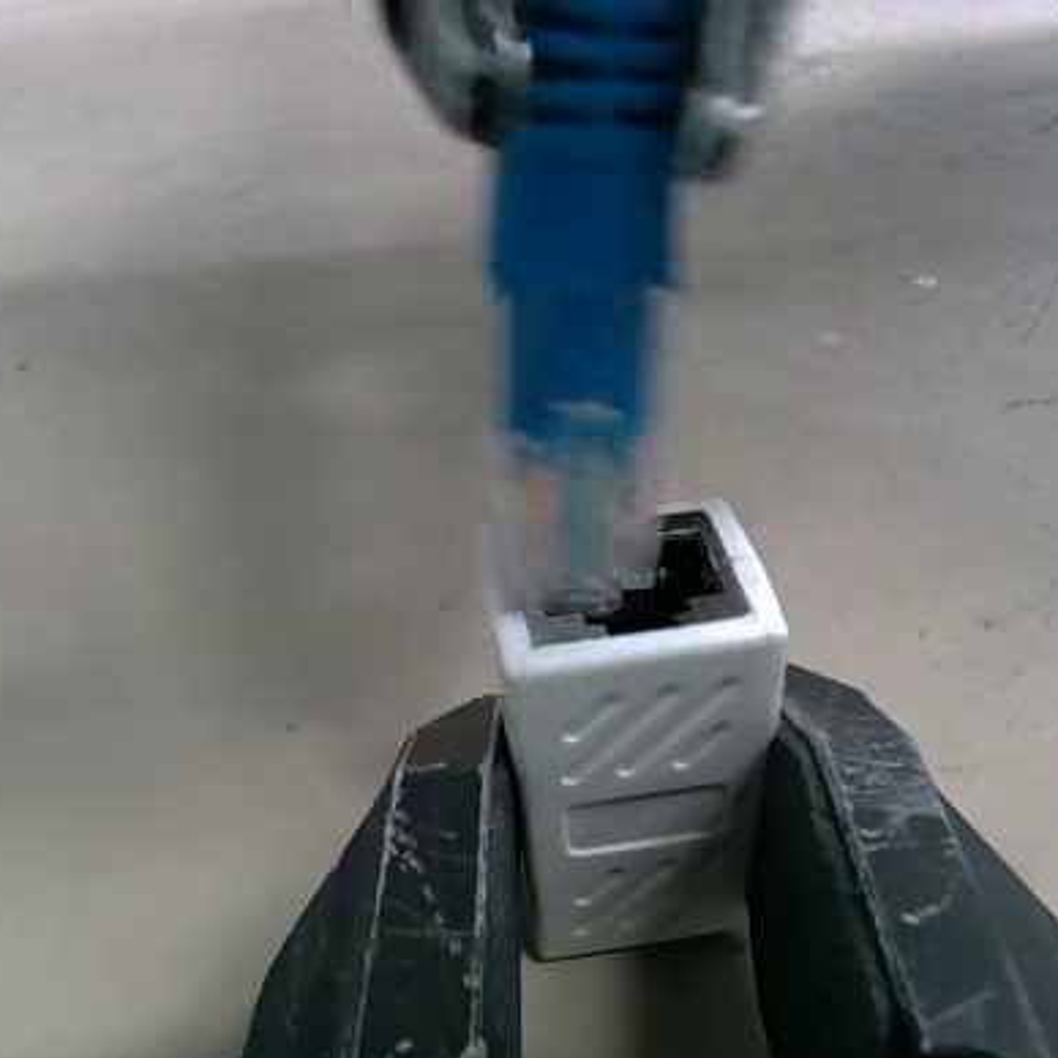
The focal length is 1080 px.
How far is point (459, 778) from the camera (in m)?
0.08
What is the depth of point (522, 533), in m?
0.08
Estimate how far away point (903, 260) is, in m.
0.17
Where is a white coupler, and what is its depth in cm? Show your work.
Location: (642, 781)
Edge pixels: (510, 747), (778, 710)
Apparent size = √((778 − 510)² + (747 − 710)²) = 271 px
Actual size ≈ 2.0 cm
Distance from the camera = focal length × actual size ÷ apparent size = 1080 × 2.0 ÷ 271 = 8.0 cm
